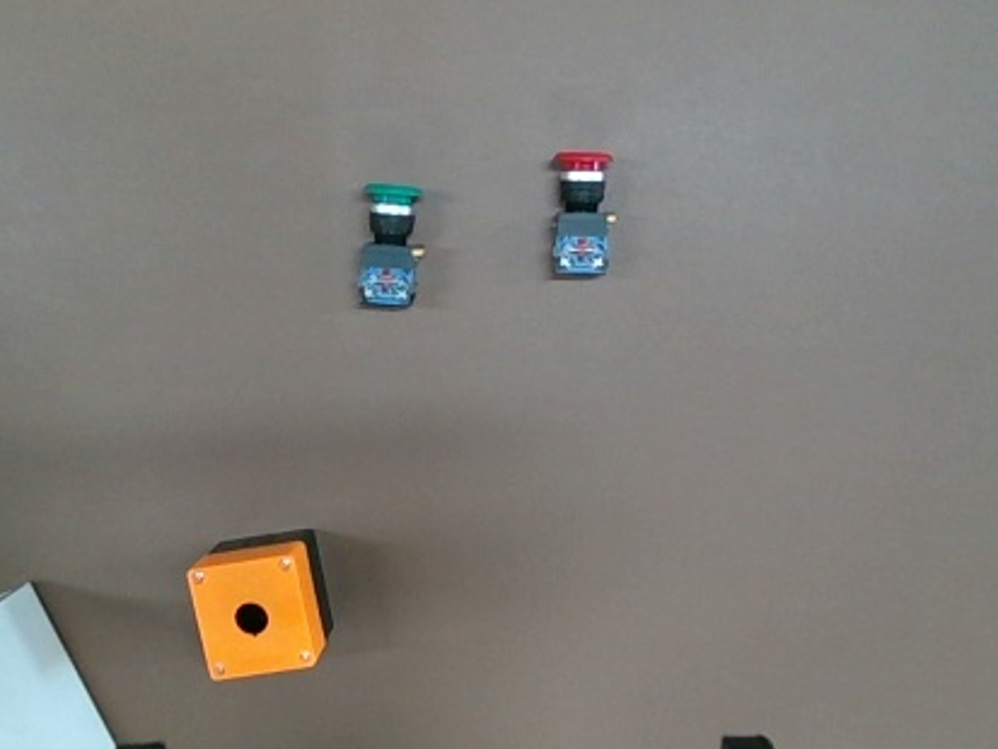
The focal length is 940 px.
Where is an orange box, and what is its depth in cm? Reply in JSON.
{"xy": [257, 590], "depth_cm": 60.7}
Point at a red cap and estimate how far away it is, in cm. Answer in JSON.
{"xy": [576, 158], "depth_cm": 60.3}
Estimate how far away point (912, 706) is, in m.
0.679
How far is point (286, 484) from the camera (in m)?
0.660
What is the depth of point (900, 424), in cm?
64.4
